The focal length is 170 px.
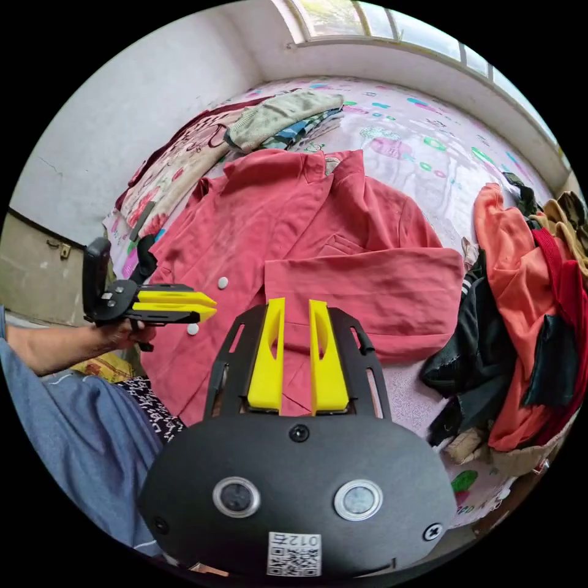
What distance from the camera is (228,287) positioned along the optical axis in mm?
408

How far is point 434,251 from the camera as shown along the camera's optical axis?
259mm

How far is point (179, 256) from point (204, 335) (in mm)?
289

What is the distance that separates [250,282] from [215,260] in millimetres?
152

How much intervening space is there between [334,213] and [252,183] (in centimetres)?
27.5

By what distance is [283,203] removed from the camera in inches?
16.47

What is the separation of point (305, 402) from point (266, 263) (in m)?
0.30

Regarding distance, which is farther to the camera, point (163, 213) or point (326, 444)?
point (163, 213)

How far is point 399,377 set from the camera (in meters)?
0.31

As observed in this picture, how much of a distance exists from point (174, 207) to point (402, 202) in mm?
877

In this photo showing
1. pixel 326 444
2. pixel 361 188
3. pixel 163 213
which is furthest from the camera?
pixel 163 213

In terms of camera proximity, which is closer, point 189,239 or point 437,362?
point 437,362

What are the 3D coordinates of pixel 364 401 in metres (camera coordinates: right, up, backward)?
(0.028, -0.040, -0.057)

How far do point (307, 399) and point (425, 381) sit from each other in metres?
0.25

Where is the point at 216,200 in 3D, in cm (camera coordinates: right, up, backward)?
(-25.8, 33.2, -49.4)

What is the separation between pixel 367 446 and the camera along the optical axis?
0.04 meters

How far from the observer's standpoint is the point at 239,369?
70 millimetres

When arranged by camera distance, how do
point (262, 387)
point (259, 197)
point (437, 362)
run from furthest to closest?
point (259, 197), point (437, 362), point (262, 387)

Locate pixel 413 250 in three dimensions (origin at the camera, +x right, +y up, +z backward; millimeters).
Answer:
(234, 94, -276)

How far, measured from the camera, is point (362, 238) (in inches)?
13.54

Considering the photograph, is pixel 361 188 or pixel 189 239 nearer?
pixel 361 188

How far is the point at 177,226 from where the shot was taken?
55.4 centimetres

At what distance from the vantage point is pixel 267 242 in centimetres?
40.8
